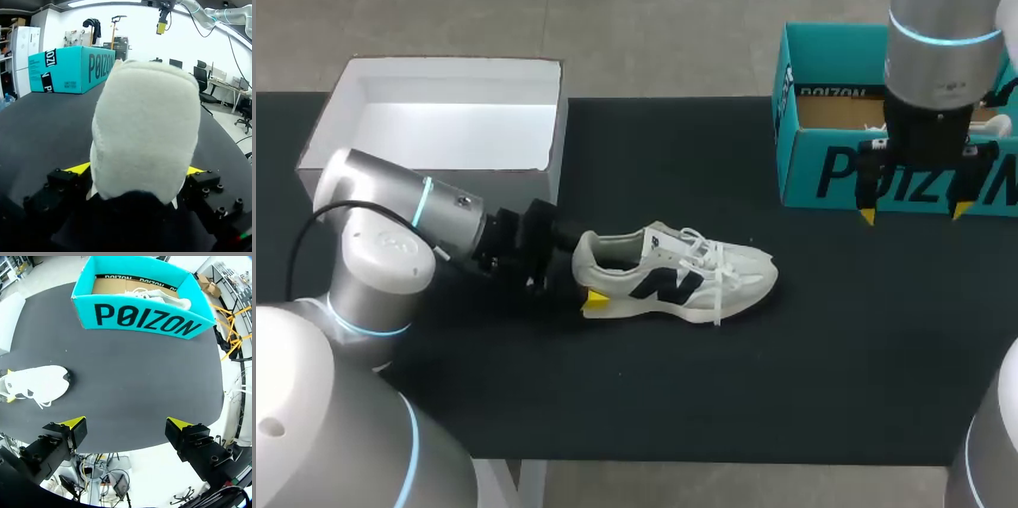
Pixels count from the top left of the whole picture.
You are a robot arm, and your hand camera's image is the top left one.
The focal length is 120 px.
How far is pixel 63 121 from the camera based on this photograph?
0.737 feet

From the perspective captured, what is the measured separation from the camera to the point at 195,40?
2.18m

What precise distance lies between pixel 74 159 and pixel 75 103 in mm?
202

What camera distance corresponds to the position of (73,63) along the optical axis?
0.31 m

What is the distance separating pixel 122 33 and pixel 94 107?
3.08m

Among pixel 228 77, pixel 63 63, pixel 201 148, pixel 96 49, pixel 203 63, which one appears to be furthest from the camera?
pixel 228 77

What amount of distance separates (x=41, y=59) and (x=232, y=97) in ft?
15.02

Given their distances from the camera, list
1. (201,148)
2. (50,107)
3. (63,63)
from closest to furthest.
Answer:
(201,148) → (50,107) → (63,63)

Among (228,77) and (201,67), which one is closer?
(201,67)

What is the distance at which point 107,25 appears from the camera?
220.7 centimetres

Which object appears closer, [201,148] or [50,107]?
[201,148]

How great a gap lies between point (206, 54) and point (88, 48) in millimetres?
3491

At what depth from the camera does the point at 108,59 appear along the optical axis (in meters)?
0.53

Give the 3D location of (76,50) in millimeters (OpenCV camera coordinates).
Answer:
(-152, -224, 286)

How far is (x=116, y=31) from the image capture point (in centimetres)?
233.4

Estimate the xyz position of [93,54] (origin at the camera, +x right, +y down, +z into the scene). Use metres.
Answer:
(-0.120, -0.254, 0.368)

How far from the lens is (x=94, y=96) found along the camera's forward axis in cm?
35.5

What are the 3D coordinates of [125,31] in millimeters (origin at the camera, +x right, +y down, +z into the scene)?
(-59, -2377, 2326)

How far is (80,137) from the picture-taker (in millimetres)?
188

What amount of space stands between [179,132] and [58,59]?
41.6 cm

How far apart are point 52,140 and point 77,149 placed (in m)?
0.05

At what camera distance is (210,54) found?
2.27 meters

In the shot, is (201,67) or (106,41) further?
(106,41)
